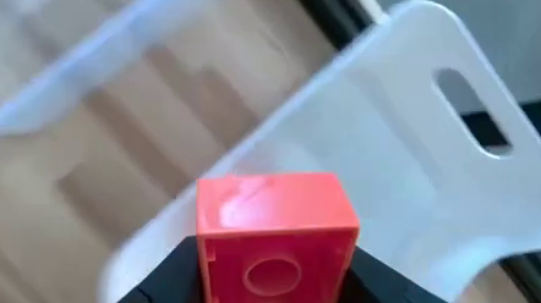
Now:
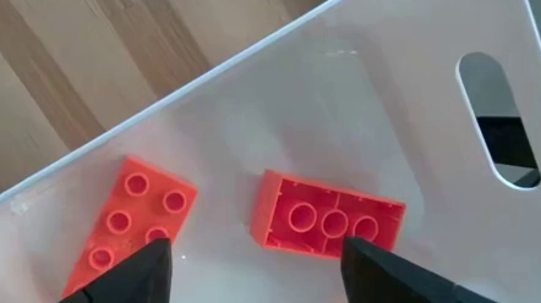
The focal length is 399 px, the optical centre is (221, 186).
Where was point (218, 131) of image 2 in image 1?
[267, 159]
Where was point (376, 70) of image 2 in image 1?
[374, 93]
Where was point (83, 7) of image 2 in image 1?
[157, 88]
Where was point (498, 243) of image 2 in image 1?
[496, 203]
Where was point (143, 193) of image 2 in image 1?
hidden
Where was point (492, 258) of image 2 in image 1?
[495, 216]
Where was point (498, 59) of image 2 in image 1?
[459, 72]
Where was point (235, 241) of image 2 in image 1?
hidden
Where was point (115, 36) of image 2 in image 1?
[182, 104]
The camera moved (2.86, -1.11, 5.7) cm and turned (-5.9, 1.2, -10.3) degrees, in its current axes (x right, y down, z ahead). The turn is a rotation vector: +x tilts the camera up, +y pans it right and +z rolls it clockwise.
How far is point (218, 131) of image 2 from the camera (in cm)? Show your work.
Match in image 1: (267, 159)
Lens distortion: small
With the camera's turn undone = (267, 159) rotated by (5.9, -1.2, 10.3) degrees = (267, 126)
Disparity in x = 267 − 218 = 49 px
Pixels from centre = 267 − 221 = 46 px
Depth = (focal length × move right − pixels from centre × move ahead) ÷ disparity = (399 × 2.86 − 46 × 5.7) ÷ 49 = (1141.14 − 262.2) ÷ 49 = 878.94 ÷ 49 = 17.9 cm
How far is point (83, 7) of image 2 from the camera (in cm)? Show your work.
Match in image 1: (157, 88)
Lens distortion: small
With the camera's turn undone = (157, 88) rotated by (5.9, -1.2, 10.3) degrees = (169, 32)
Disparity in x = 169 − 83 = 86 px
Pixels from centre = 169 − 221 = -52 px
Depth = (focal length × move right − pixels from centre × move ahead) ÷ disparity = (399 × 2.86 − (-52) × 5.7) ÷ 86 = (1141.14 − (-296.4)) ÷ 86 = 1437.54 ÷ 86 = 16.7 cm
